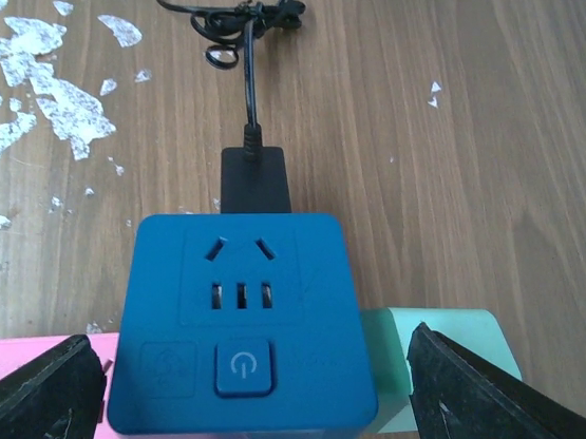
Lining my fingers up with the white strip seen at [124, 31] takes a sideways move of 72 mm left.
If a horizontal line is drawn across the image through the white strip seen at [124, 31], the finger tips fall below it.
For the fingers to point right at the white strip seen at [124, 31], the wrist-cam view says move up.
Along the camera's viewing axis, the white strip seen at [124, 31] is 225 mm out.
